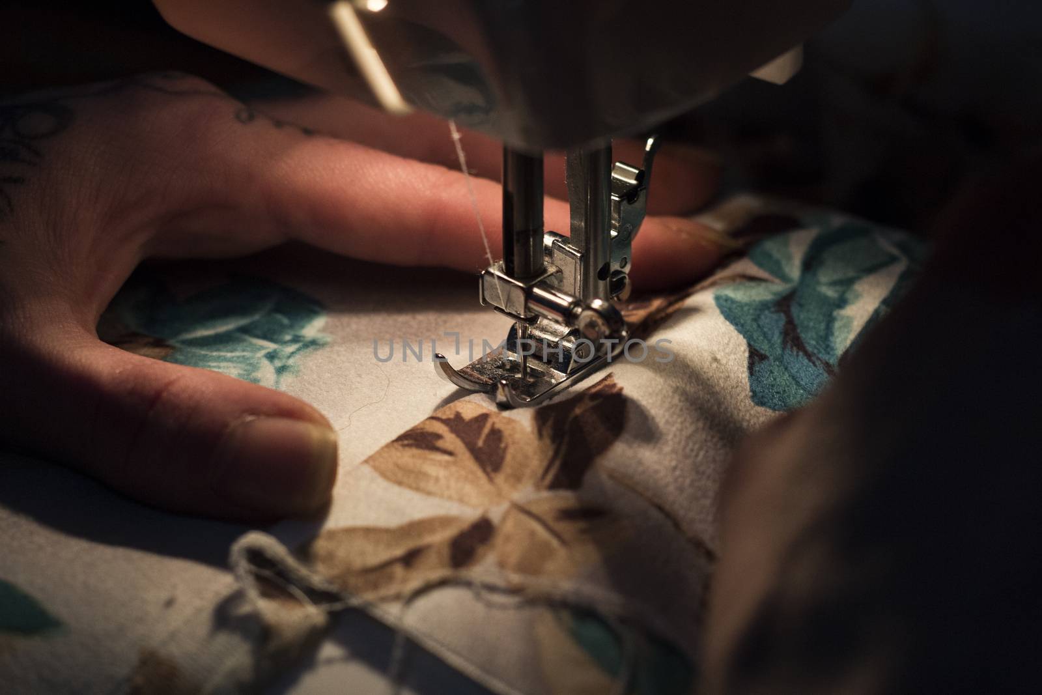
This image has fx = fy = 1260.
camera range to the presser foot holder ... 8.5 inches.
